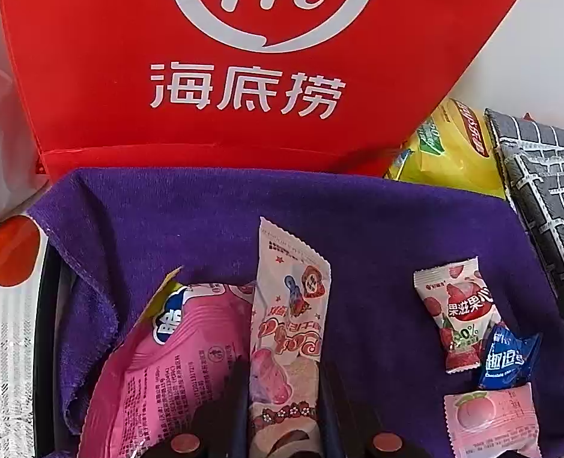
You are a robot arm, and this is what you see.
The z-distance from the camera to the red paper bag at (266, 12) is 5.5 inches.
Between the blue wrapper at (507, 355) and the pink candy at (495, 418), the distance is 1.6 inches.
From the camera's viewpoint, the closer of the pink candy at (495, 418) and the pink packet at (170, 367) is the pink packet.
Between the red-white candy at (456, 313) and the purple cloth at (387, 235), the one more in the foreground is the red-white candy.
